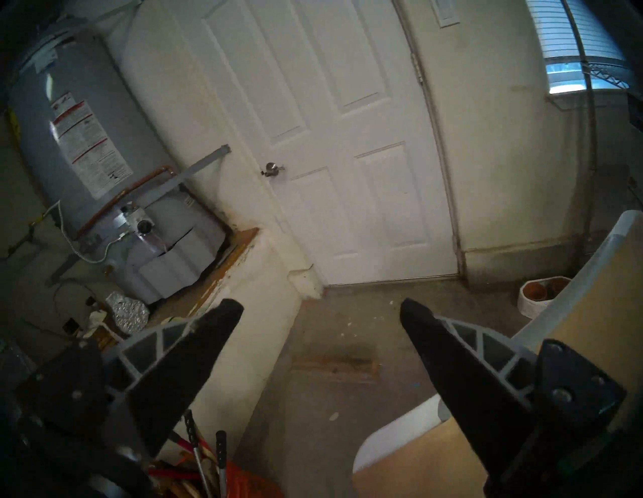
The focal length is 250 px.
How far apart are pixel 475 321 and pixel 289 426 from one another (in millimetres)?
976

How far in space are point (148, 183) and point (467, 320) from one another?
1.542 m

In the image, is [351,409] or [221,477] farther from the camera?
[351,409]

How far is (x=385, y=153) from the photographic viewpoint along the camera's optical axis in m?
0.977

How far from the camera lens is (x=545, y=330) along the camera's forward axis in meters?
0.246

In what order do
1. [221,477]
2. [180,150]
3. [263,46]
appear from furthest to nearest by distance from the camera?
[180,150]
[263,46]
[221,477]

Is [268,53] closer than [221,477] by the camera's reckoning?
No

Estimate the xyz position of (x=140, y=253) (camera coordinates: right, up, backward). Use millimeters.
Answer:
(-757, -23, -951)

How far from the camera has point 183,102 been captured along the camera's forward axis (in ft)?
3.456

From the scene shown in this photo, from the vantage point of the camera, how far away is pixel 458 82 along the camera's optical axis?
0.714m

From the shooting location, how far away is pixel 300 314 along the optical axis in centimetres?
157.5

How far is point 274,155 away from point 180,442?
1.154m

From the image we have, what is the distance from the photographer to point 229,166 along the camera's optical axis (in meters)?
1.222

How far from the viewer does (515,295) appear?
1.049 meters

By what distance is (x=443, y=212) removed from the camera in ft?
3.475

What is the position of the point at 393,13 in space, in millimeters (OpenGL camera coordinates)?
(234, 755, -649)

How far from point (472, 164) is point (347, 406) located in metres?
1.110

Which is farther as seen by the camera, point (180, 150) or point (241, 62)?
point (180, 150)

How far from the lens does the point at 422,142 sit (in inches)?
35.46

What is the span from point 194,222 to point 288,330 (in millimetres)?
825

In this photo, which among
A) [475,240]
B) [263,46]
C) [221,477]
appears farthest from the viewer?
[475,240]

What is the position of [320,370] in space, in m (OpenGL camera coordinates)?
(0.003, -0.610, -1.177)

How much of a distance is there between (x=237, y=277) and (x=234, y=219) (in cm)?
42.1
